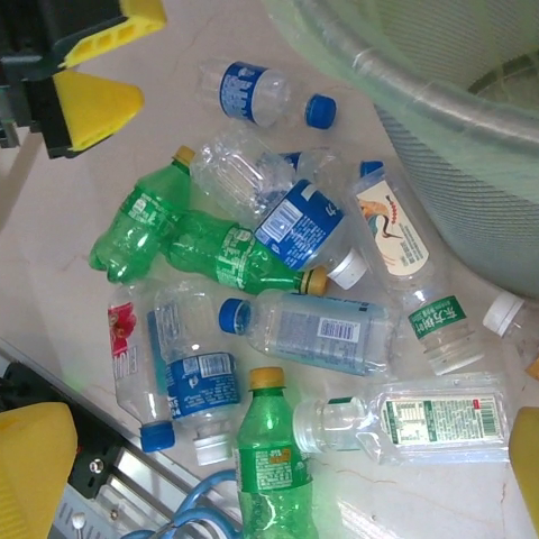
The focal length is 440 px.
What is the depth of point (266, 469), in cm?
32.9
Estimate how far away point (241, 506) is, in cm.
33.9
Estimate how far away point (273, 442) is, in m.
0.338
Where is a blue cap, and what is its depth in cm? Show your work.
Location: (319, 107)
Edges: (316, 128), (324, 95)
Apparent size = sqrt((324 - 316)^2 + (128 - 95)^2) = 34 px
Real size ≈ 3.0 cm
Depth = focal length * real size / apparent size = 440 * 3.0 / 34 = 38.8 cm
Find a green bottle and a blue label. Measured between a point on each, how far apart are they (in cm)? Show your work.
Green bottle: at (272, 468), depth ≈ 32.9 cm
Blue label: at (294, 230), depth ≈ 33.4 cm
Offset in the image plane ≈ 17.9 cm
Depth offset = 33.4 - 32.9 = 0.5 cm
Distance = sqrt(offset in the image plane^2 + depth offset^2) = sqrt(17.9^2 + 0.5^2) = 17.9 cm
